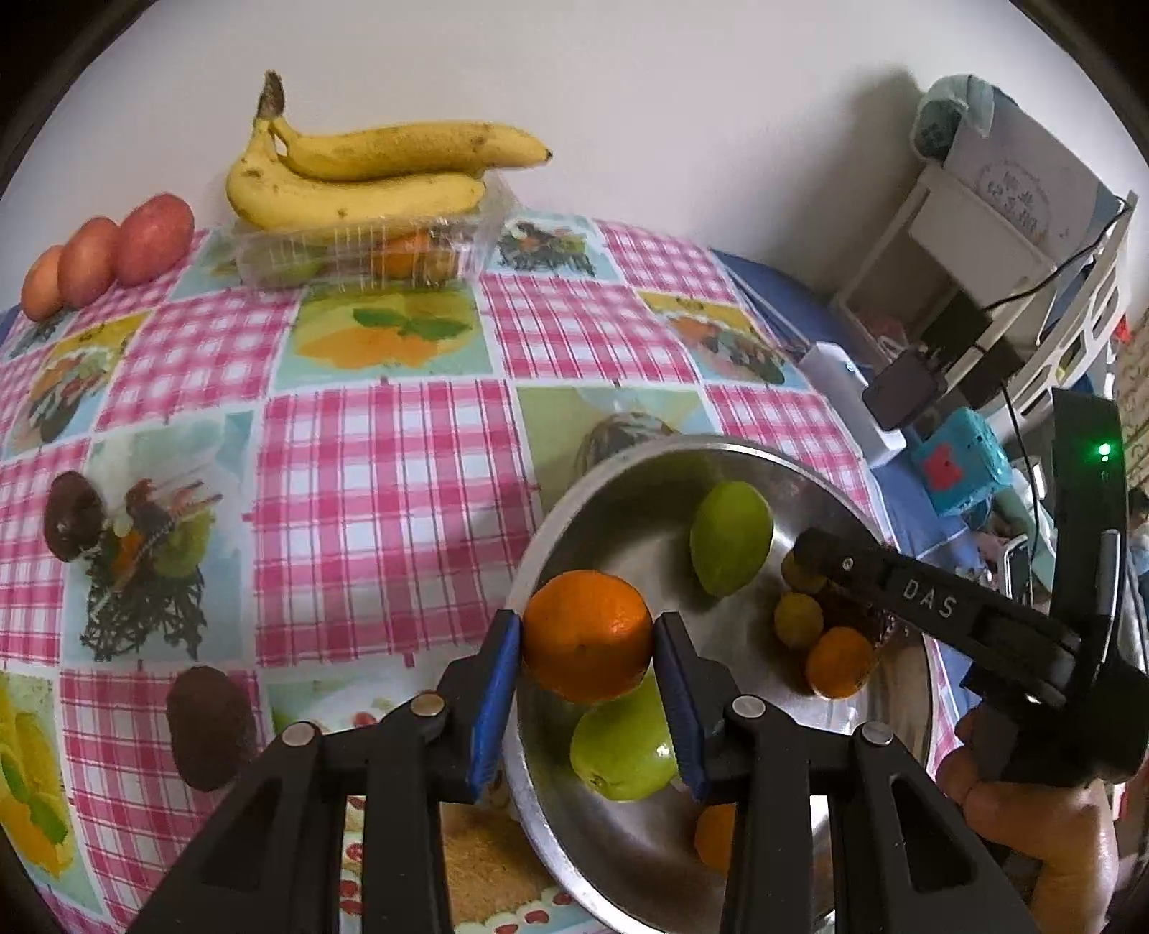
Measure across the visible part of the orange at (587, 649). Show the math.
Physical size ≈ 3.4 cm
Edges: (587, 570), (587, 703)
Size in pixels = 703 − 570 = 133 px
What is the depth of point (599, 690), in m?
0.10
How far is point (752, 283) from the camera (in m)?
0.41
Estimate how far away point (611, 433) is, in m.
0.22
